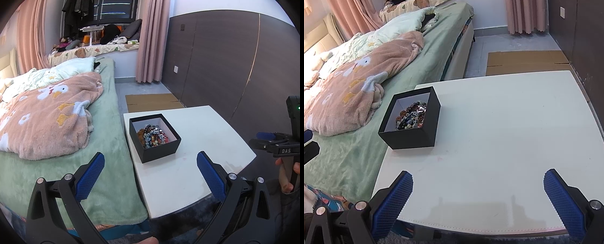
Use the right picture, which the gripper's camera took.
Say which is nearer to the lens: the white counter near 518,132 or the surface at 365,35.
white counter near 518,132
Looking at this photo, is the surface at 498,11 farther from the camera than the surface at 407,163?
yes
what is distance of the surface at 513,94 to the camera
Give it in cm. A rough figure will do. Just the number.
35
Which is more close to camera, the surface at 551,239 or the surface at 363,22?
surface at 551,239
Estimate the distance between the camera and the surface at 388,75. Give it in cm. A rough figure will do. Just the number.
56
Distance between the white counter near 518,132 and the surface at 407,163 please
Give it in cm. A rough figure will do. Just the number.
22
I'd like to know the distance between the surface at 513,94 and the surface at 388,75. Give it in cm. A rough figure will do. Just the number.
45
